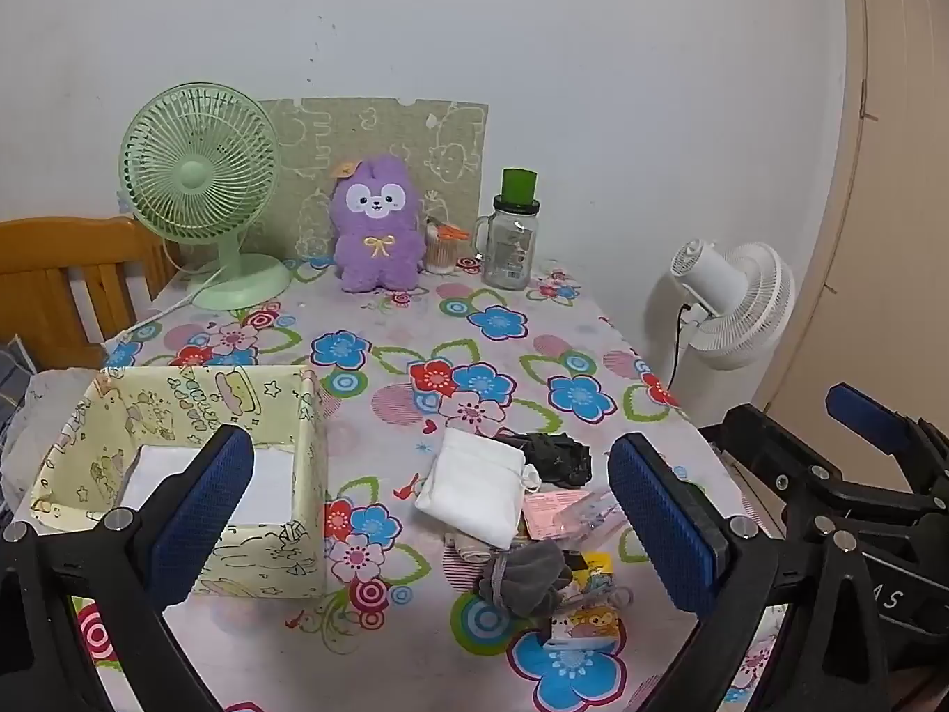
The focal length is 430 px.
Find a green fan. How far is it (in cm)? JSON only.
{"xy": [198, 181], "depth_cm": 44.7}
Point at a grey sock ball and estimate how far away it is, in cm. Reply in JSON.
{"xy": [528, 575], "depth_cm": 22.7}
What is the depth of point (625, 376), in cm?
49.3
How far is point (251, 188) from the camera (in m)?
0.49
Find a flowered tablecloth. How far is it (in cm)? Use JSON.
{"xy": [493, 322], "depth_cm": 59.4}
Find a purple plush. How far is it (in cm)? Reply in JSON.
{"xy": [377, 230], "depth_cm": 63.0}
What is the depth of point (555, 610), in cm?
21.6
